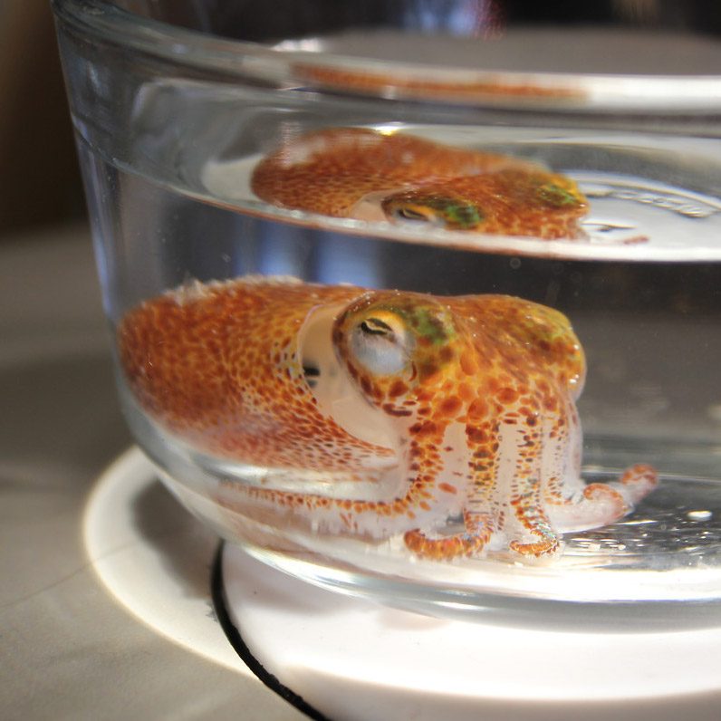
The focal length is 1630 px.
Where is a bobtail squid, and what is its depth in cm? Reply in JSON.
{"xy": [381, 407], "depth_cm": 14.6}
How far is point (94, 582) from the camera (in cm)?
17.1
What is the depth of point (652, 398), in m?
0.155
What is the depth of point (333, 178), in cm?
14.9
